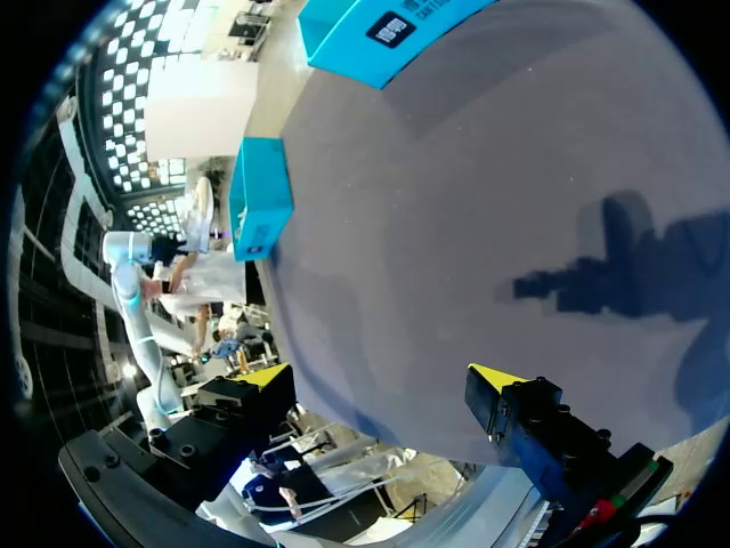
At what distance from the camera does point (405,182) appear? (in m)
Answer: Looks like 0.323m.
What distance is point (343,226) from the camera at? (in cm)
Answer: About 45.2cm from the camera.
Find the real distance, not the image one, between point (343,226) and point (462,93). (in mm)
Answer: Roughly 318mm in a straight line.
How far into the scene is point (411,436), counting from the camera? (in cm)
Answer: 40.5cm from the camera.
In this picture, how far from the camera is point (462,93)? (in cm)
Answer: About 22.3cm.
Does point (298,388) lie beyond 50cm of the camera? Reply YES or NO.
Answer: YES.
